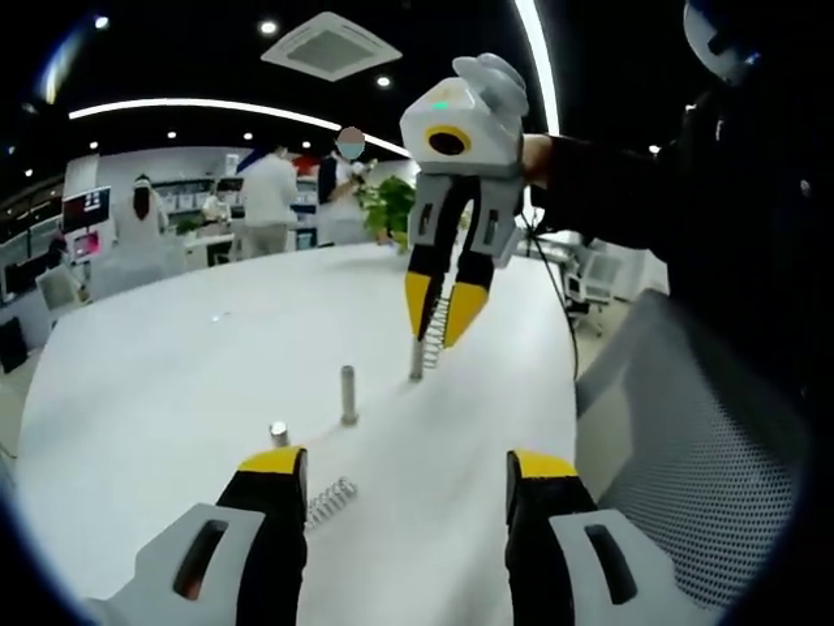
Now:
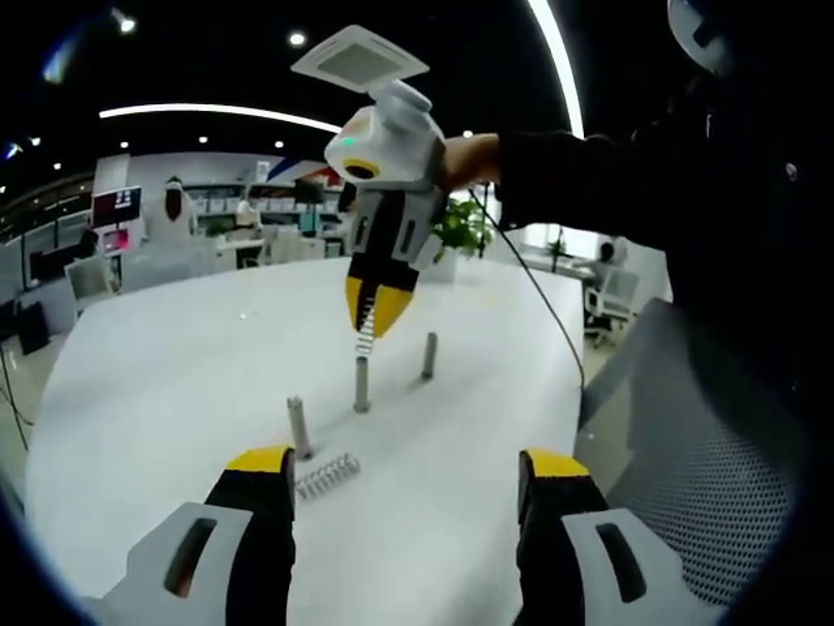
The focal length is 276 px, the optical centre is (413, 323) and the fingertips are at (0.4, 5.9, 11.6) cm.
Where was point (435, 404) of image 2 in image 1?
[430, 408]
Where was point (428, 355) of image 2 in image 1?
[416, 353]
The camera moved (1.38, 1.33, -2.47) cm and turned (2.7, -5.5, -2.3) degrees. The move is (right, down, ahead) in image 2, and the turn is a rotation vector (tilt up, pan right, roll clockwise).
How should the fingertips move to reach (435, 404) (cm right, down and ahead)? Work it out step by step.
Same point in image 1: (430, 408)
Lens distortion: small
Without the rotation = (430, 408) rotated by (-2.7, 5.5, 2.3) degrees = (454, 425)
Parallax in y = 425 - 404 = 21 px
Pixels from centre = 425 - 323 = 102 px
Depth = (focal length * move down - pixels from centre * move ahead) / parallax = (276 * 1.33 - 102 * (-2.47)) / 21 = (367.08 - (-251.94)) / 21 = 619.02 / 21 = 29.5 cm
Right of the camera ≈ 2.5 cm
Down from the camera ≈ 9.0 cm
From the fingertips = (right, down, depth) - fingertips = (2.5, 9.0, 29.5) - (0.4, 5.9, 11.6) = (2.1, 3.1, 17.9) cm
Between the fingers? no
